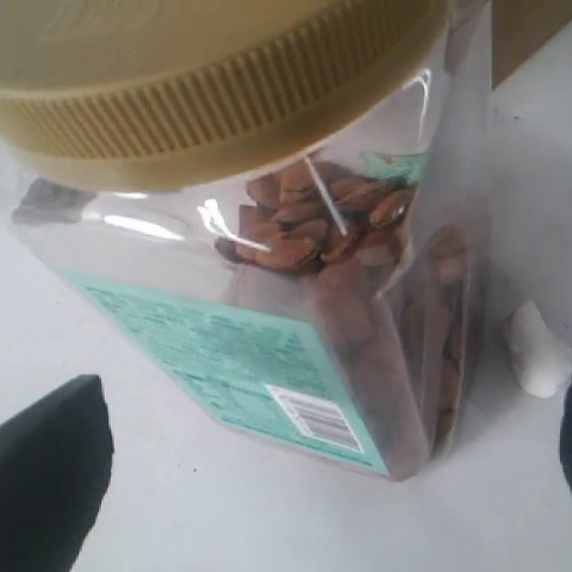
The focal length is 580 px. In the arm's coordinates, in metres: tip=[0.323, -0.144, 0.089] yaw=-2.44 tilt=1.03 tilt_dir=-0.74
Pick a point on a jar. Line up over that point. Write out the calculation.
Jar: pixel (210, 161)
Spot straight below the gripper: (391, 523)
Offset right in the picture ~ -0.004 m
Offset up in the picture ~ 0.010 m
Picture right, in the arm's axes = (cos(yaw), sin(yaw)) = (cos(-2.44), sin(-2.44)) = (-0.764, -0.645)
Picture up, in the arm's axes = (-sin(yaw), cos(yaw)) = (0.645, -0.764)
Move = offset right * picture right + offset up * picture up = -0.004 * (-0.764, -0.645) + 0.010 * (0.645, -0.764) = (0.010, -0.005) m
New position = tip + move = (0.323, -0.144) + (0.010, -0.005) = (0.333, -0.149) m
Distance to move = sqrt(0.010**2 + (-0.005)**2) = 0.011 m
Lined up already (within 0.02 m)? 0.011 < 0.02, so yes
